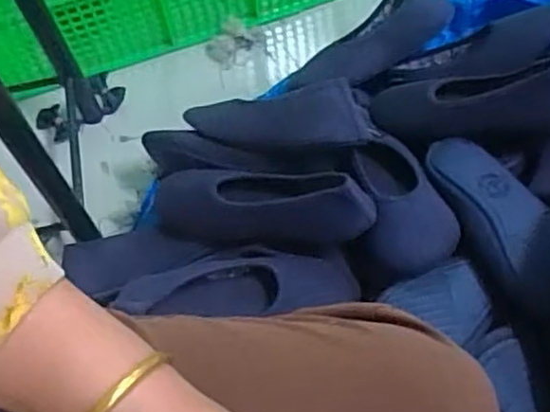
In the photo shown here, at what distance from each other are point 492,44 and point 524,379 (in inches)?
17.40

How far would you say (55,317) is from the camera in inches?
10.19

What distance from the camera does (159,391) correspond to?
0.25m

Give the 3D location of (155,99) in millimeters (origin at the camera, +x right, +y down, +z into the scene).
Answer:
(-184, -163, 1066)

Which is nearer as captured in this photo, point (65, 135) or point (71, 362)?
point (71, 362)

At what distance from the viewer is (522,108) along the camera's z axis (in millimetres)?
765

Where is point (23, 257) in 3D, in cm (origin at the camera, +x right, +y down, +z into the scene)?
(-9.7, 2.0, 26.8)

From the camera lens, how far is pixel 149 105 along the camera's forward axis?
106.7 centimetres

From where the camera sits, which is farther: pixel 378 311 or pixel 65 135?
pixel 65 135

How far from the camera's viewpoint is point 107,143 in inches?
40.93

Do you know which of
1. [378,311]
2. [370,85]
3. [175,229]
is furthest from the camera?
[370,85]

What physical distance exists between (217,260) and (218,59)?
433 millimetres

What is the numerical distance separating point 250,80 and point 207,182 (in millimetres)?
327

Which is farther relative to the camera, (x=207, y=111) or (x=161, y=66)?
(x=161, y=66)

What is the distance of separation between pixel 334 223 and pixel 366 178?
0.320 feet

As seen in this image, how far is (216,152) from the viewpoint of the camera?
85.6 cm

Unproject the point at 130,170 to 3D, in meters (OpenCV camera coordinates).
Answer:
(-0.210, -0.051, 1.007)

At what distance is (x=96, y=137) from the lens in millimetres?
1044

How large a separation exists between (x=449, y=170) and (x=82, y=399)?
601 millimetres

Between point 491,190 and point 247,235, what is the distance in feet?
0.92

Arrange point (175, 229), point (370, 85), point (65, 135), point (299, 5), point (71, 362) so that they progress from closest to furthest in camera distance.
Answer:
point (71, 362), point (175, 229), point (370, 85), point (65, 135), point (299, 5)

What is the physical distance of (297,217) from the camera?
0.77m

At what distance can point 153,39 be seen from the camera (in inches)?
43.21
